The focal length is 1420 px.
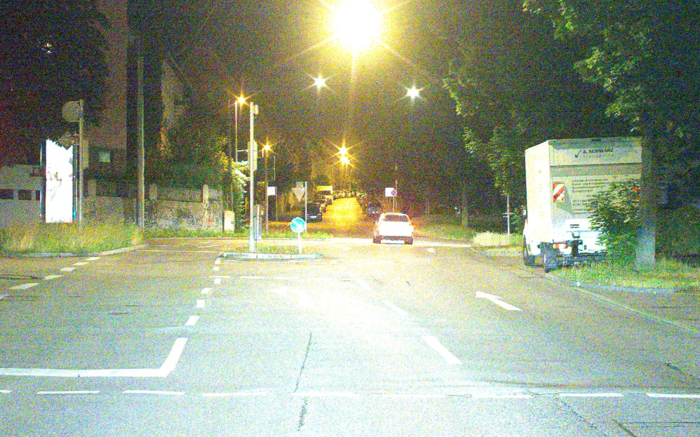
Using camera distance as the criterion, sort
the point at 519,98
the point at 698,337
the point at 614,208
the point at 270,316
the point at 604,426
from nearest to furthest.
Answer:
the point at 604,426 → the point at 698,337 → the point at 270,316 → the point at 614,208 → the point at 519,98

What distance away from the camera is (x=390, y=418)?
33.9ft

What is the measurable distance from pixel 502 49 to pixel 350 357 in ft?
110

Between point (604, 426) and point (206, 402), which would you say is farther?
point (206, 402)

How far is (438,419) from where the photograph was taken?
33.7ft

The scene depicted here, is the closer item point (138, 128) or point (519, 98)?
point (519, 98)

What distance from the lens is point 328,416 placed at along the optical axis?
10.4 metres

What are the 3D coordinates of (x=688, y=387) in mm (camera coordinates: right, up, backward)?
(2943, -1464, -12321)

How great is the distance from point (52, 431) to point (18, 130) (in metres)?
40.6

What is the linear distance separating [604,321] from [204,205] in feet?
177

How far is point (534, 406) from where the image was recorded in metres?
11.0

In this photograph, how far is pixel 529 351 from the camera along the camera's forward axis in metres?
15.4

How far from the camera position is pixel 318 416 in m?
10.3

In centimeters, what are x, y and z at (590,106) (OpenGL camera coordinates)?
(722, 333, -4264)

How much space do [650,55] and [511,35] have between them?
17.0 meters

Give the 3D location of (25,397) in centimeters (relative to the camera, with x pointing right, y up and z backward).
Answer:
(-257, -141, -1127)

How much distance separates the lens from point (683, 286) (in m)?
24.7

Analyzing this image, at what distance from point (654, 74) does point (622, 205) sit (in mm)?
5511

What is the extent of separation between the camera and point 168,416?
10262 millimetres

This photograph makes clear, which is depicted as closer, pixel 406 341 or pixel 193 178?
pixel 406 341

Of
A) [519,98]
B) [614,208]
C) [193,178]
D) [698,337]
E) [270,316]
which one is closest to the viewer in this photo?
[698,337]

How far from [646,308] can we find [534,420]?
11904 mm

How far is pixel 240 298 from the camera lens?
22571 mm
